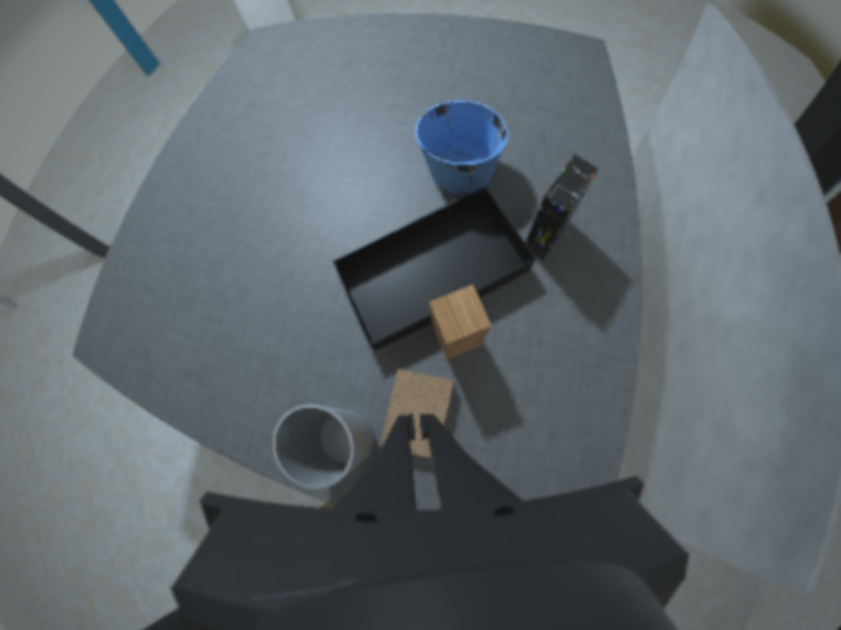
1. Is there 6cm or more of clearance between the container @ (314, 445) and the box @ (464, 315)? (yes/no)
yes
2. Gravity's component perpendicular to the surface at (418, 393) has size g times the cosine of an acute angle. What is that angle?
0 deg
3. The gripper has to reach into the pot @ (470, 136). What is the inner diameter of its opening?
12cm
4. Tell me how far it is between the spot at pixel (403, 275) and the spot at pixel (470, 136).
24cm
